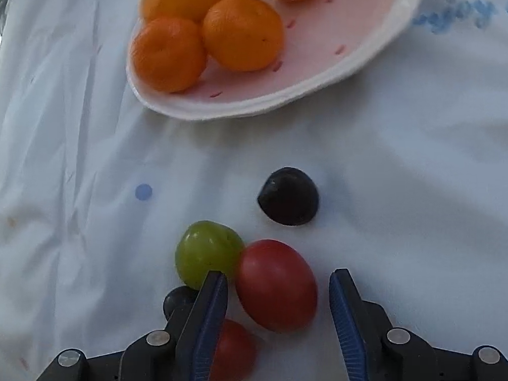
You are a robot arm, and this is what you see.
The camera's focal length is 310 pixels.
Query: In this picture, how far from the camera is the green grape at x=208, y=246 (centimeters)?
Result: Estimated at 12.8 centimetres.
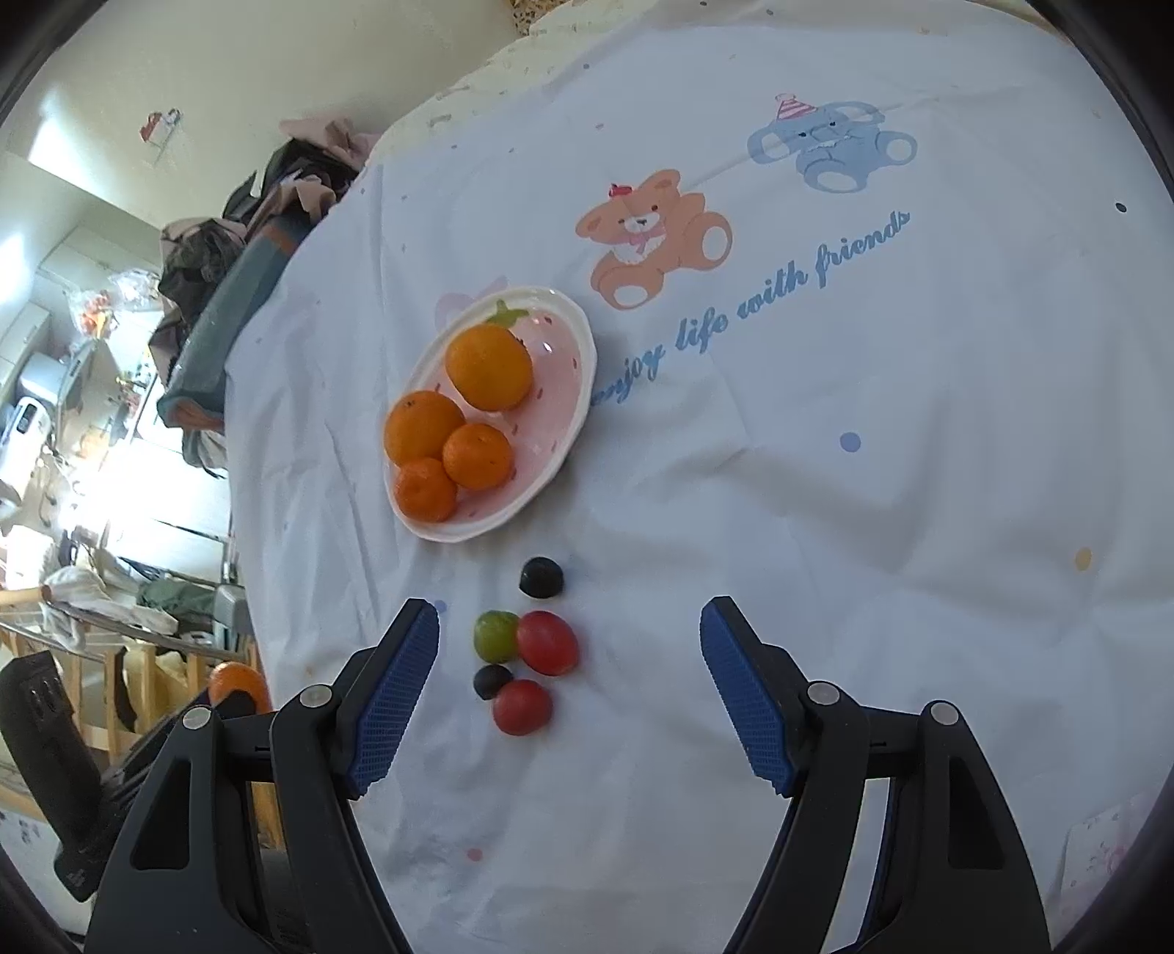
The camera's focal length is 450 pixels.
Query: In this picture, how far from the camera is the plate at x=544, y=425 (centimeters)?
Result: Estimated at 30.0 centimetres.
